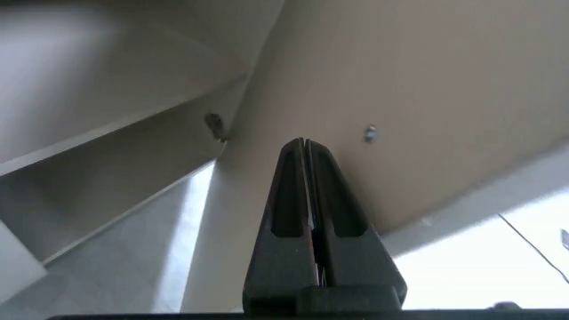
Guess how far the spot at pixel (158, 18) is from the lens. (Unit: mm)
493 mm

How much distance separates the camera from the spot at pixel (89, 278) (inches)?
23.4 in

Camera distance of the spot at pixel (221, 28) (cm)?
49.3 cm

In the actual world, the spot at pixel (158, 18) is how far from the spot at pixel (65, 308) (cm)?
57.5 cm

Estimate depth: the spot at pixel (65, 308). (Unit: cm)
55.4 cm

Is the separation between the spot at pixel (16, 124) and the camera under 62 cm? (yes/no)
Yes

